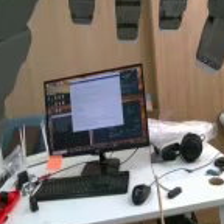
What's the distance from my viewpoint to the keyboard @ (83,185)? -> Its depth is about 0.984 m.
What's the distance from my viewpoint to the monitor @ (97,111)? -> Its depth is about 1.119 m.
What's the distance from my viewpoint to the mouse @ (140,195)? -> Its depth is about 0.811 m.
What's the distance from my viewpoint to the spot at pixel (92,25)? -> Its depth is about 2.717 m.
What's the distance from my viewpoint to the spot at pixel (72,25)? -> Its depth is about 2.714 m.
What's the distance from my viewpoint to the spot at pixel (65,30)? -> Its depth is about 2.716 m.
